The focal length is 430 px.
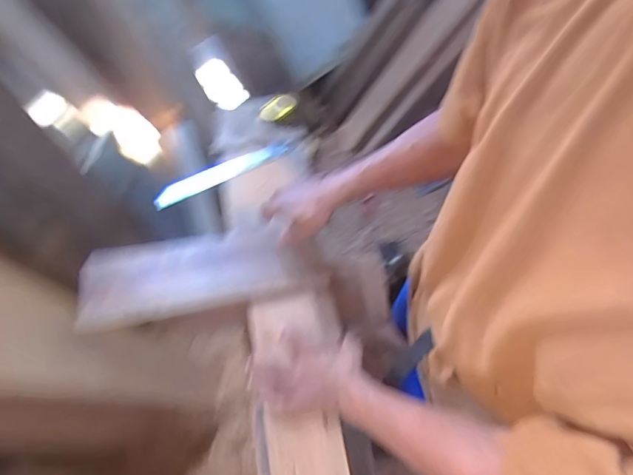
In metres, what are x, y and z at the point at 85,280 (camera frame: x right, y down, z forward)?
(-0.378, 0.071, 0.696)

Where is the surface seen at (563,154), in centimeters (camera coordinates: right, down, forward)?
(14.6, -4.9, 25.2)

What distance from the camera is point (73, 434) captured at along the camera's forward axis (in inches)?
31.19

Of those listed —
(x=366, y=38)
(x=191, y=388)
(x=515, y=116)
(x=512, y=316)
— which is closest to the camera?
(x=515, y=116)

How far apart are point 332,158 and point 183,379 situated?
94.8 cm

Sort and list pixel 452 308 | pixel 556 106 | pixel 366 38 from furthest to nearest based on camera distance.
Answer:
1. pixel 366 38
2. pixel 452 308
3. pixel 556 106

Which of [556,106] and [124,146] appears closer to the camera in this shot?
[556,106]

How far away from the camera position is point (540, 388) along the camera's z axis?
0.318 metres

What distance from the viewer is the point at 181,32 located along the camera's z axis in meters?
1.279

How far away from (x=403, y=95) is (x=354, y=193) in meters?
1.011

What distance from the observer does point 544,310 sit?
27.3 centimetres

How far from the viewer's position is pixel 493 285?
1.135ft

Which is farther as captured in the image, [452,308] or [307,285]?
[307,285]

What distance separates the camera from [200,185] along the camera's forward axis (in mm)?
900

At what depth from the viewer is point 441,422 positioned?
18.08 inches

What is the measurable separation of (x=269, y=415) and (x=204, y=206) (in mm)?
664

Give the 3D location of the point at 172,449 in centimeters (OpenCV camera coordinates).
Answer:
(-33.9, 50.0, 100.4)

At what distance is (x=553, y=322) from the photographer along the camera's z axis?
26.6 cm

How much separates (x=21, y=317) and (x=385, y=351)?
971mm

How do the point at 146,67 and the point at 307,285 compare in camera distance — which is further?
the point at 146,67

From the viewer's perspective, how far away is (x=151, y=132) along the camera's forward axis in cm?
112.3

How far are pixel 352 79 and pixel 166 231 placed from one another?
3.196 feet

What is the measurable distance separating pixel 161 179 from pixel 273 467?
79.1cm
